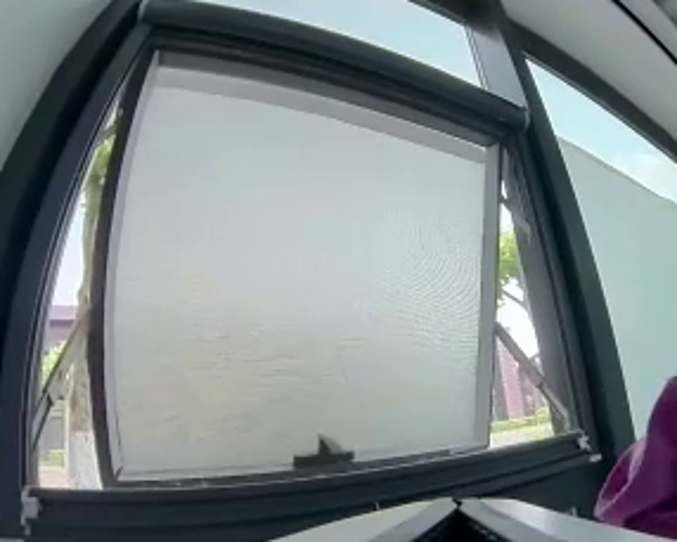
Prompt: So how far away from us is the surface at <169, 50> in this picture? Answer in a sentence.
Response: The camera is 65.0 centimeters from the surface at <169, 50>.

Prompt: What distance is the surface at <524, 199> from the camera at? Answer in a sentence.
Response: It's about 71.7 centimeters away.

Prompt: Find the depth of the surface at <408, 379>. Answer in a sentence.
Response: I'd estimate 70.9 centimeters.

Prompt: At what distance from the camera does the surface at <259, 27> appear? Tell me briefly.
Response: 64.0 centimeters, roughly.

